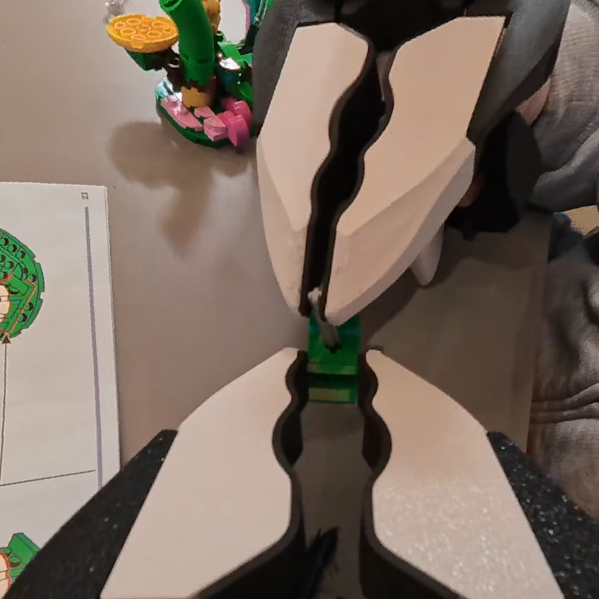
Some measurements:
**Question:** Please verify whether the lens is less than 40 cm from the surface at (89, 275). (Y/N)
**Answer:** Y

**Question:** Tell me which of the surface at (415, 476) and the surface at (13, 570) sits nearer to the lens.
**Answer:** The surface at (415, 476)

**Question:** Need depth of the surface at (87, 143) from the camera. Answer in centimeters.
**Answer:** 23.0 cm

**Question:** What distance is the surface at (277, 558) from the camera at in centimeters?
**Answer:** 6.3 cm

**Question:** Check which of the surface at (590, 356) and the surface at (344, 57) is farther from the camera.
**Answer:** The surface at (590, 356)

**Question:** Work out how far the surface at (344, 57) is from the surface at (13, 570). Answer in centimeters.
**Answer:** 17.9 cm

